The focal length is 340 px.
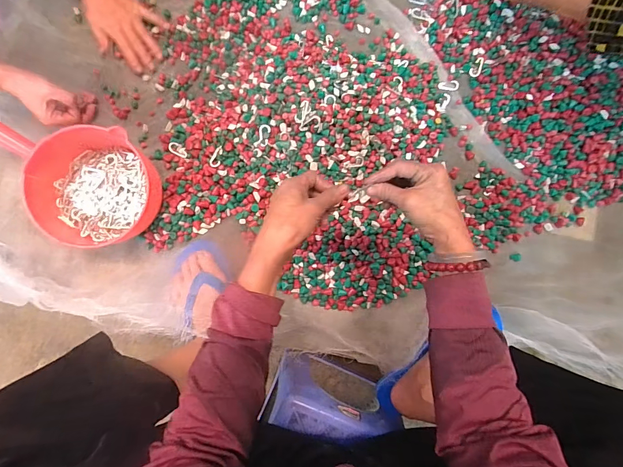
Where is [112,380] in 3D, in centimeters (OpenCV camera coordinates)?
(-19.8, 14.6, 34.2)

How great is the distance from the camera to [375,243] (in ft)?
1.974

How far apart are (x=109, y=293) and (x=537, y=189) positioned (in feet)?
2.516

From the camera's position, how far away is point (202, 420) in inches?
12.11

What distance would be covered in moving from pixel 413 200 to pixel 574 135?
0.468 metres

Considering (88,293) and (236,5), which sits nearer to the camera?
(88,293)

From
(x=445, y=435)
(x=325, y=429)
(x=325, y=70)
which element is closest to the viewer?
(x=445, y=435)

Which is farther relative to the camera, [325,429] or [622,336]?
[622,336]

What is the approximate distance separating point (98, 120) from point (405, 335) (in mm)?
667

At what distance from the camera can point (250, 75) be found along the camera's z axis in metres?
0.605

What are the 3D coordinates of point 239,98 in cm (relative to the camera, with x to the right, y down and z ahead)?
(-12.7, -23.8, 60.5)

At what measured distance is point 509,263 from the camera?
617mm

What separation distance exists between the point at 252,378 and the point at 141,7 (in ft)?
2.197

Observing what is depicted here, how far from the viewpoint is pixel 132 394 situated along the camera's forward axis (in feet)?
1.142

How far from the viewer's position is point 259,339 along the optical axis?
0.341 meters

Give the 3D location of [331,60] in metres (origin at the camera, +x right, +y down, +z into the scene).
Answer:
(0.036, -0.313, 0.620)

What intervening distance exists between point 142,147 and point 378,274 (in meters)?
0.485

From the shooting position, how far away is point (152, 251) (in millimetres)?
608

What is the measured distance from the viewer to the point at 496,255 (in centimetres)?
62.6

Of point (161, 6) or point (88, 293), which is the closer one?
point (88, 293)

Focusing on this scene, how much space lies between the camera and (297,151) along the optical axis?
586mm

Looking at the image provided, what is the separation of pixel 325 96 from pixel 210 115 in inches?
8.31

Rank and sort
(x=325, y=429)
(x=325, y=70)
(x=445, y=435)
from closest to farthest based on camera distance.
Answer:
(x=445, y=435) → (x=325, y=429) → (x=325, y=70)
